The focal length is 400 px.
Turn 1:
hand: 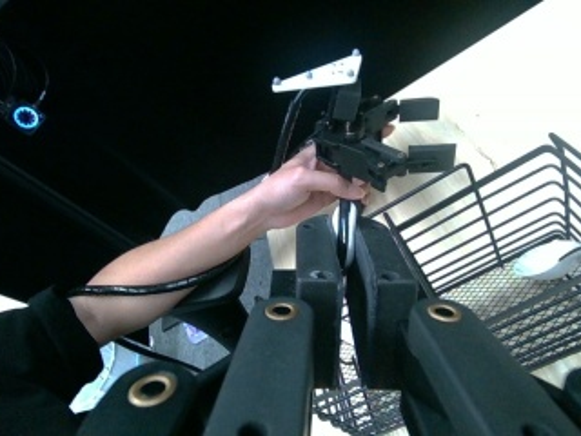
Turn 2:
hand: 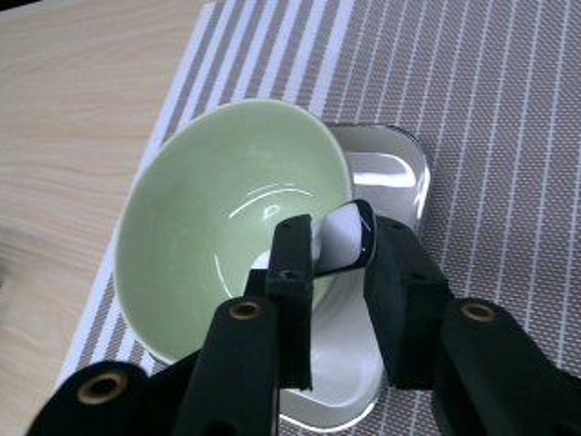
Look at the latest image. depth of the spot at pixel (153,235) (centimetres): 20.5
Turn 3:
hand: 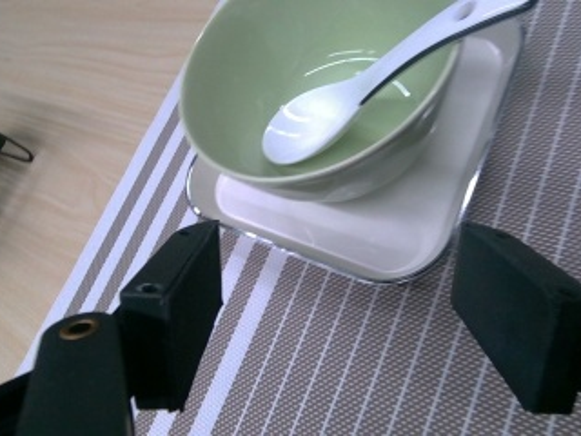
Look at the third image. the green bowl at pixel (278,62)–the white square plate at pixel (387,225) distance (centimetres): 10.3
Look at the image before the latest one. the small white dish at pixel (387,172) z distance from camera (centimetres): 21.6
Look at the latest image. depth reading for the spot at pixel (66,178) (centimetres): 31.3
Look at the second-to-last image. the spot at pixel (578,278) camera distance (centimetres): 16.4
